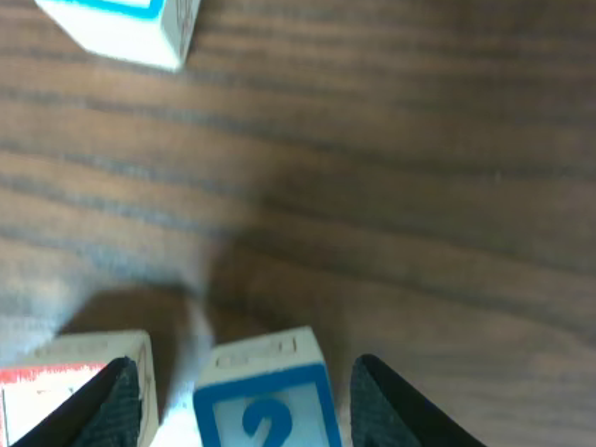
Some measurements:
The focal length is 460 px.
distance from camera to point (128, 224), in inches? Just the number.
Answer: 4.9
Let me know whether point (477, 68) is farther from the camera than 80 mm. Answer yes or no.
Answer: yes
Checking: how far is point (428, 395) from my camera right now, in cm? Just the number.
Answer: 13.0
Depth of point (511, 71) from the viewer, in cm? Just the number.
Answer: 13.2
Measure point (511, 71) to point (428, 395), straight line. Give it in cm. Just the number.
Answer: 9.1
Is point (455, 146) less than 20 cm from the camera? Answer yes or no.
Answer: yes
